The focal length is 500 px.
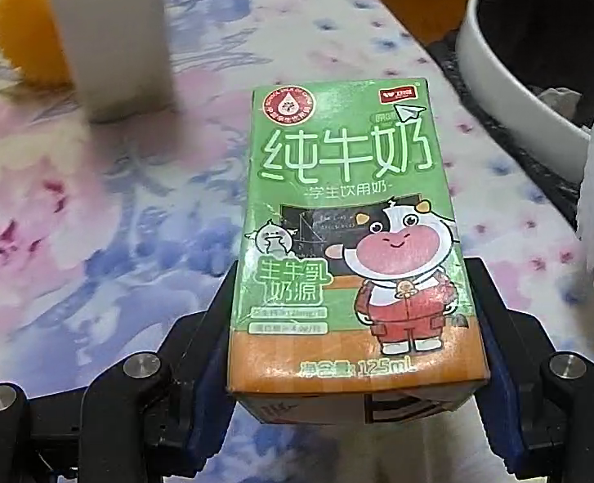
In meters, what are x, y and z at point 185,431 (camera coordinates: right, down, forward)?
(-0.018, 0.030, 0.075)

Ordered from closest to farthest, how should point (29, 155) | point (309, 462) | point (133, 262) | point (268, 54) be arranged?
1. point (309, 462)
2. point (133, 262)
3. point (29, 155)
4. point (268, 54)

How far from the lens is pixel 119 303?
185mm

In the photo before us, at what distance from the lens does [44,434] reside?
0.073m

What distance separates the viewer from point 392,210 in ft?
0.333

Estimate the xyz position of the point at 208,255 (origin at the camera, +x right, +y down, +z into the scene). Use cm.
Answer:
(-3.5, 0.6, 20.0)

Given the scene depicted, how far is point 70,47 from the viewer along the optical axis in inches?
7.49

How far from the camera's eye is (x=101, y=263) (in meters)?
0.194

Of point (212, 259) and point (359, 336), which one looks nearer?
point (359, 336)

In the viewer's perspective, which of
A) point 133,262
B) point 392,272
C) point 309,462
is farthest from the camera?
point 133,262

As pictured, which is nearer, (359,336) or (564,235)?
(359,336)

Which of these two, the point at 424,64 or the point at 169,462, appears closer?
the point at 169,462

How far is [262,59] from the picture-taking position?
0.872 ft

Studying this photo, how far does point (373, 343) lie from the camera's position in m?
0.088

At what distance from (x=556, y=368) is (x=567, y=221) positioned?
6.71 inches

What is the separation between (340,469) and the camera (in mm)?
157

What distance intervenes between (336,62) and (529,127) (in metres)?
0.112

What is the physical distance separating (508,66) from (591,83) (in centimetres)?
7.5

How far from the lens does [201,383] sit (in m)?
0.082

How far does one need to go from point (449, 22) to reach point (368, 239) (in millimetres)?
1455

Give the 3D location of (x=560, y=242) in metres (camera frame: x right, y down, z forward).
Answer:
(0.120, 0.004, 0.211)

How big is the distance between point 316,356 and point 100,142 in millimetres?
182

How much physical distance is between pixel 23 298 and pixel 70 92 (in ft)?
0.393
